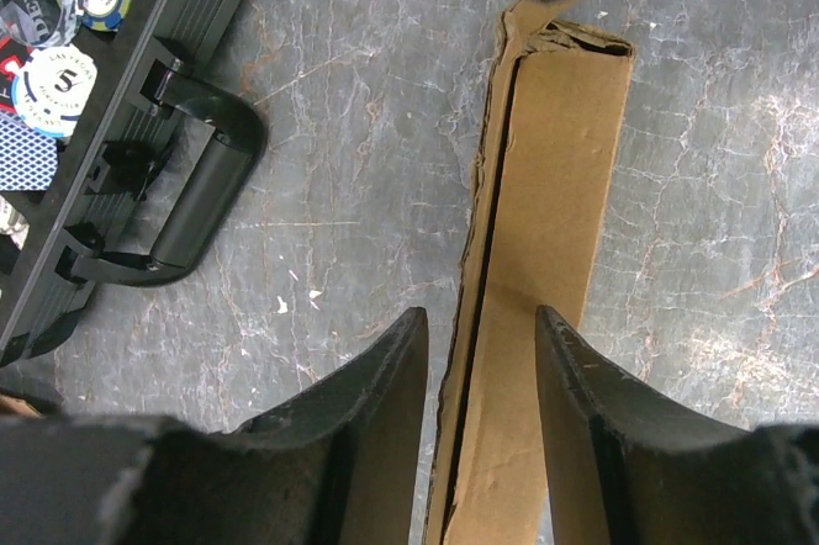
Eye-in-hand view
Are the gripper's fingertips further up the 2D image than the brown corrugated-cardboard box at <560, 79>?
no

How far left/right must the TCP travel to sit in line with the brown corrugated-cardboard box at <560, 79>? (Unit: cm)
2 centimeters right

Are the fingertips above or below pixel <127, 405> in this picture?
above

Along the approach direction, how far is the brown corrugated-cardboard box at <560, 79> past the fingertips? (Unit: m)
roughly 0.04 meters

